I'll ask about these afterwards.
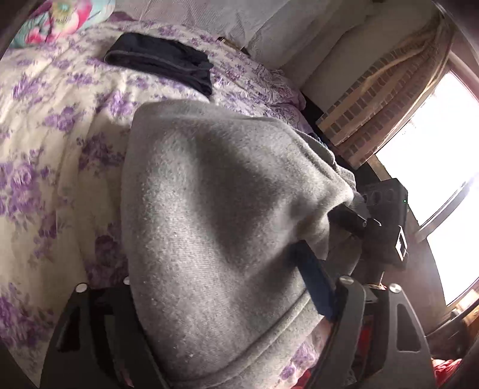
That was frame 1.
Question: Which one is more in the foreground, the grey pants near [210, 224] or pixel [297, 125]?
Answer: the grey pants near [210, 224]

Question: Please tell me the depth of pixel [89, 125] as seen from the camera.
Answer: about 13.1 cm

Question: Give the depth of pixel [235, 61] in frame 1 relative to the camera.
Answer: about 58.5 cm

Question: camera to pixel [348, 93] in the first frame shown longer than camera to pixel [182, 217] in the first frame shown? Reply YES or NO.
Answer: YES

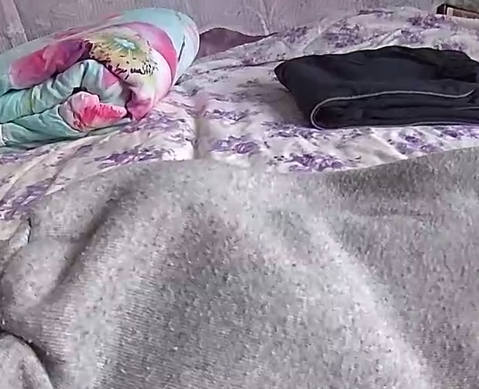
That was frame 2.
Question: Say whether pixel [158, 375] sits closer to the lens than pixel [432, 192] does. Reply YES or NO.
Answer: YES

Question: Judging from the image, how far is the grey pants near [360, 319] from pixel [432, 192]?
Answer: about 6.8 cm

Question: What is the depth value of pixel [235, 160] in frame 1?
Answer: about 10.9 cm

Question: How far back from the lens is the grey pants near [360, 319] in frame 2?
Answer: about 12.5 cm

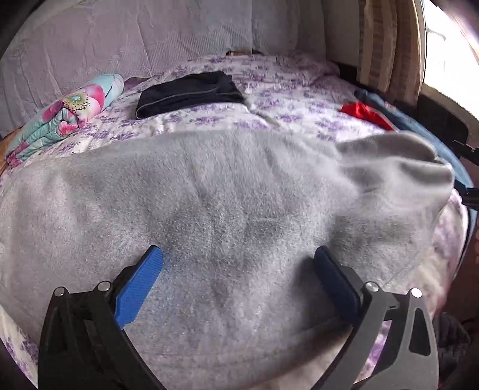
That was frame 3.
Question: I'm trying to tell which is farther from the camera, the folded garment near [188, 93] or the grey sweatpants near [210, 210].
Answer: the folded garment

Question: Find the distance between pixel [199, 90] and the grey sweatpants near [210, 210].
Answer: about 37.9 cm

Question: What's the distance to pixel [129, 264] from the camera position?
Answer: about 10.3 cm

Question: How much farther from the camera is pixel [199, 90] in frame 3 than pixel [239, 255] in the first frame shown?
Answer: 28.9 cm

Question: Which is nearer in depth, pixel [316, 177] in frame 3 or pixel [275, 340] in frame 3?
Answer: pixel [275, 340] in frame 3

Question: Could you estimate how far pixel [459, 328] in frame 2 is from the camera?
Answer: about 12.5 cm

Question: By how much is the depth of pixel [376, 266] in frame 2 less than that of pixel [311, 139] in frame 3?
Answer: 6.1 cm

